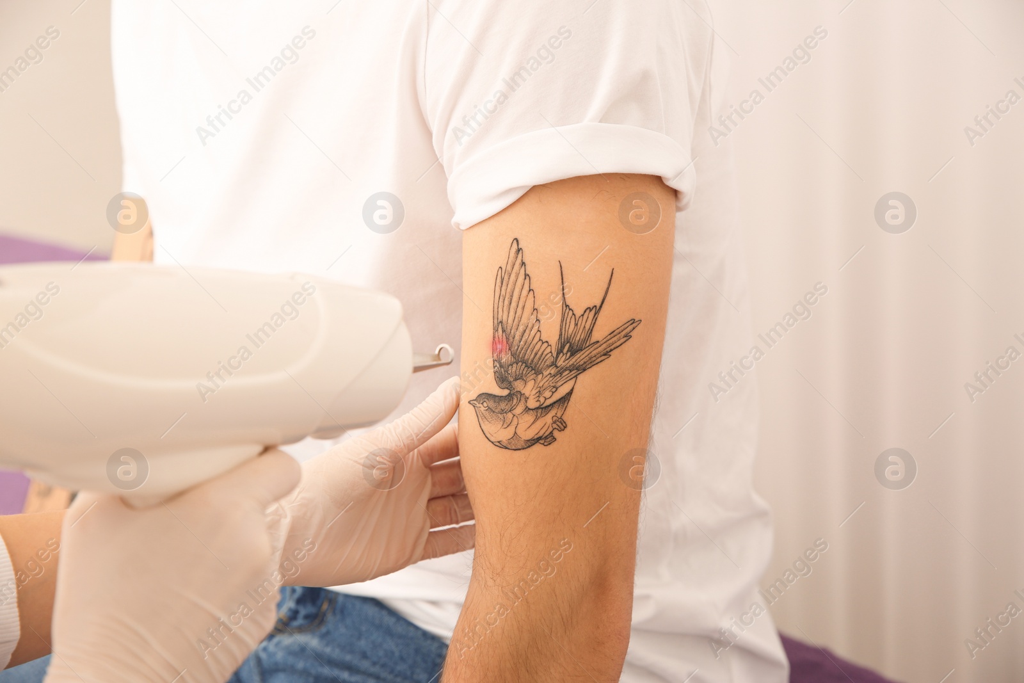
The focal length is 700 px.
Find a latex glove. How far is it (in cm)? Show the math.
Pixel: (379, 500)
Endpoints: (287, 578), (455, 438)
Size in pixels = √((455 − 287)² + (578 − 438)²) = 219 px
Real size ≈ 10.5 cm
Depth = focal length × real size / size in pixels = 700 × 10.5 / 219 = 33.6 cm
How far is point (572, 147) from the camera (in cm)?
25.1
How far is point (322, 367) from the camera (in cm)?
23.1
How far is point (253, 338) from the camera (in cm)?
21.6
